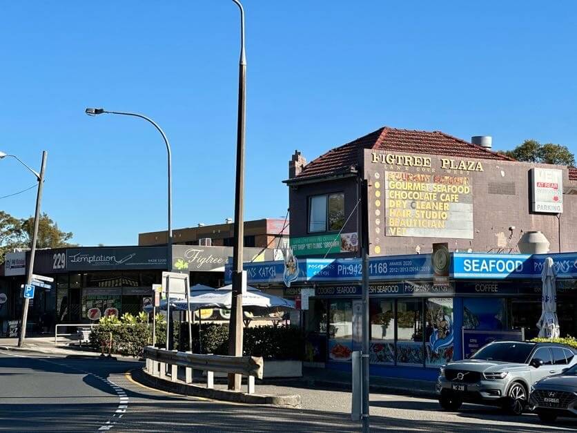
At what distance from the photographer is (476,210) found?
108 feet

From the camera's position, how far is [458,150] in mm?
35000

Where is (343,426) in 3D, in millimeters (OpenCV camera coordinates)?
(895, 3421, 13828)

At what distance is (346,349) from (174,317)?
1160 centimetres

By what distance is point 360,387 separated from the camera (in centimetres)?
970

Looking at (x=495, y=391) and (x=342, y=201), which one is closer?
(x=495, y=391)

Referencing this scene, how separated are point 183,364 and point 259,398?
12.1 ft

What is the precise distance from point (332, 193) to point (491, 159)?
7053 millimetres

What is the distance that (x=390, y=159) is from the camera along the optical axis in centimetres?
3169

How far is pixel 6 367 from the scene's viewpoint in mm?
27781

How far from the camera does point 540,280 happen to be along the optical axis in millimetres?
24469

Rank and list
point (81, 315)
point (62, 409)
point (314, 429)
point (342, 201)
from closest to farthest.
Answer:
point (314, 429) → point (62, 409) → point (342, 201) → point (81, 315)

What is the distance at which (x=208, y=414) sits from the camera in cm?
1497

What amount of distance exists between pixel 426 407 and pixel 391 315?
8304mm

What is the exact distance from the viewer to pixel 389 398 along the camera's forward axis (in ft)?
67.3

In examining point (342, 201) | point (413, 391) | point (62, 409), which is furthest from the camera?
point (342, 201)

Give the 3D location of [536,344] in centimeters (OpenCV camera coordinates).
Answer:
(542, 279, 1853)

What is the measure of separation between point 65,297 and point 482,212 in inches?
1177

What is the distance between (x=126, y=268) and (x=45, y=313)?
1006cm

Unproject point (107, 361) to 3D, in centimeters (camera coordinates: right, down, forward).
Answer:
(-713, 570, 3338)

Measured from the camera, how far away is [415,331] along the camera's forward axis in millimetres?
25672

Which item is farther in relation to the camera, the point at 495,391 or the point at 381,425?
the point at 495,391

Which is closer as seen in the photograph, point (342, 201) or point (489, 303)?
point (489, 303)
